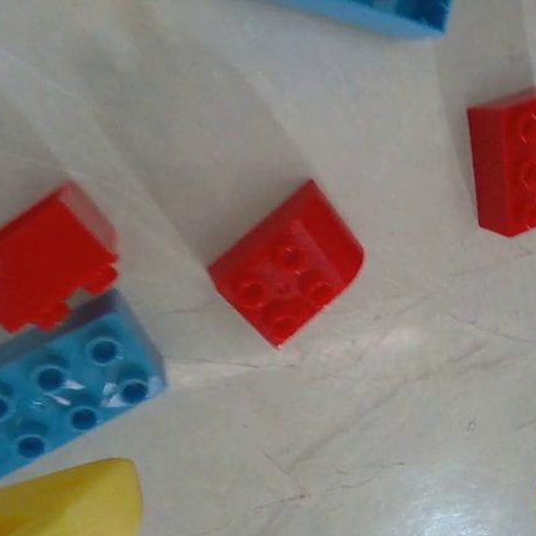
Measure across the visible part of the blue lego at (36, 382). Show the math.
True size ≈ 3.5 cm
Endpoints: (12, 338), (69, 442)
Size in the image = √((69 - 12)² + (442 - 338)²) = 119 px
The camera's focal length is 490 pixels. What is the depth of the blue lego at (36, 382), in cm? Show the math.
Distance = focal length × true size / size in the image = 490 × 3.5 / 119 = 14.4 cm
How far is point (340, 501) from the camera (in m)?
0.228
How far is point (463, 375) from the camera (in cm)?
22.8
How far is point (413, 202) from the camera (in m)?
0.185
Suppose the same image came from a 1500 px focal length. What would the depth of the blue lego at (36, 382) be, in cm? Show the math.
Distance = focal length × true size / size in the image = 1500 × 3.5 / 119 = 44.1 cm
